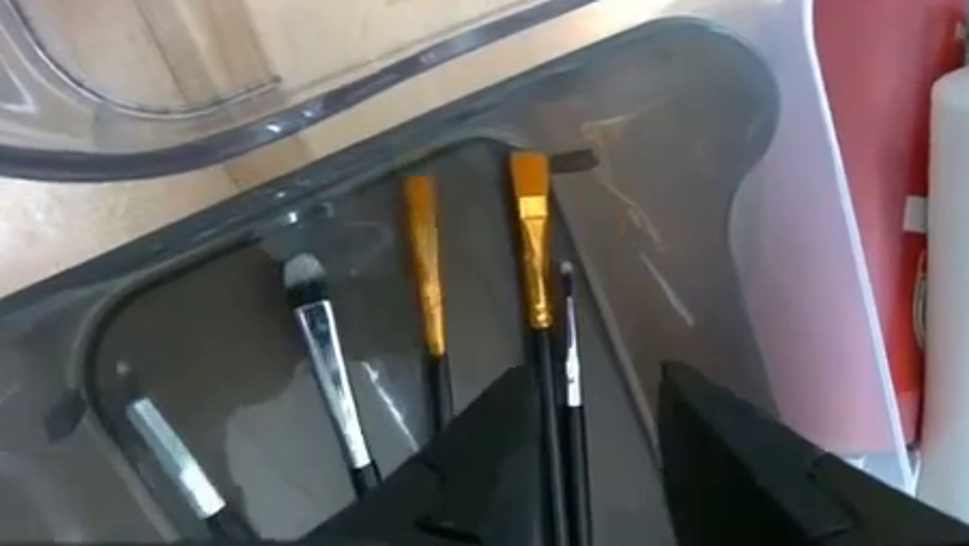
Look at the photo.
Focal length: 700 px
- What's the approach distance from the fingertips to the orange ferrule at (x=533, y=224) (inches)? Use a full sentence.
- Along the tool axis, the orange ferrule at (x=533, y=224) sits beyond the tool tip by 3.4 in.
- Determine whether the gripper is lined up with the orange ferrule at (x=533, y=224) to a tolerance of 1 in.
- Yes
